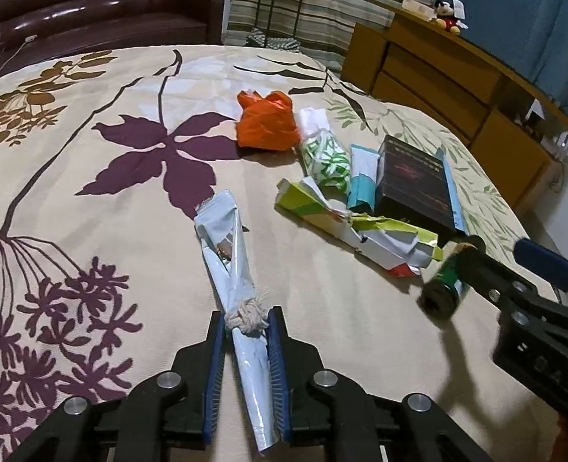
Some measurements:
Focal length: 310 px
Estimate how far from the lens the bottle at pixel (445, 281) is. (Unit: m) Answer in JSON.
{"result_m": 0.144}
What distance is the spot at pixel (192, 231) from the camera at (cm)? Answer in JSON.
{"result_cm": 15.2}
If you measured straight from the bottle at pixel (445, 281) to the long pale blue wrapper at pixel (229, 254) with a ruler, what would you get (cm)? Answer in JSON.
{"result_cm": 11.0}
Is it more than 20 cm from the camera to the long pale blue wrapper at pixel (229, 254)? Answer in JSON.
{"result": false}
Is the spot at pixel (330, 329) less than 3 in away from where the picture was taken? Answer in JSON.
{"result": false}
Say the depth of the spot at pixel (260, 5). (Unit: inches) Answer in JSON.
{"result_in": 66.8}
